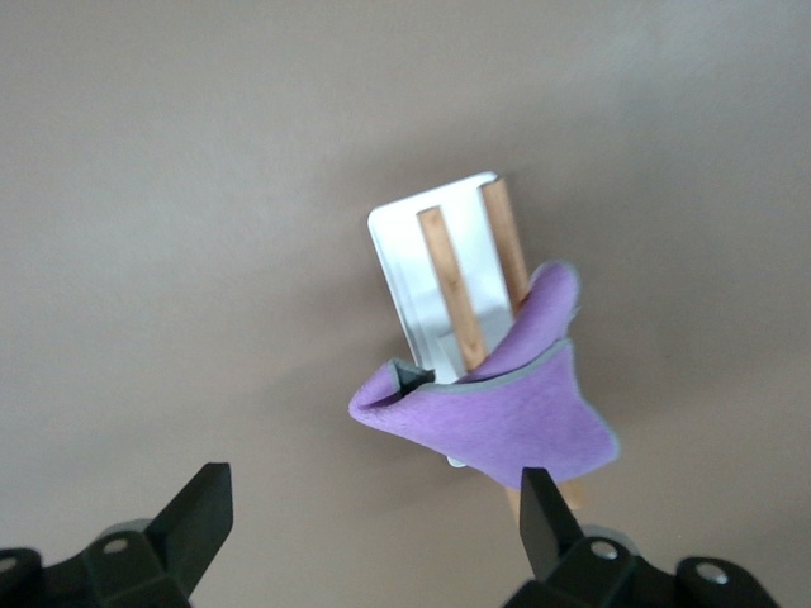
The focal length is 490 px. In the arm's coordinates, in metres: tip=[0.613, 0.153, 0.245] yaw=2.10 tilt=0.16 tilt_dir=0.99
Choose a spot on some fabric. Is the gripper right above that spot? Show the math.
Fabric: at (516, 414)
Where the gripper would land: (375, 317)
Offset right in the picture ≈ 0.080 m
Offset up in the picture ≈ -0.027 m
Picture right, in the arm's axes = (cos(yaw), sin(yaw)) = (cos(2.10), sin(2.10)) = (-0.505, 0.863)
Picture up, in the arm's axes = (-sin(yaw), cos(yaw)) = (-0.863, -0.505)
Move = offset right * picture right + offset up * picture up = 0.080 * (-0.505, 0.863) + (-0.027) * (-0.863, -0.505) = (-0.017, 0.083) m
Target = tip + move = (0.613, 0.153) + (-0.017, 0.083) = (0.596, 0.236) m
Distance to move = sqrt((-0.017)^2 + 0.083^2) = 0.085 m
Lined up (within 0.02 m)? 0.085 >= 0.02, so no
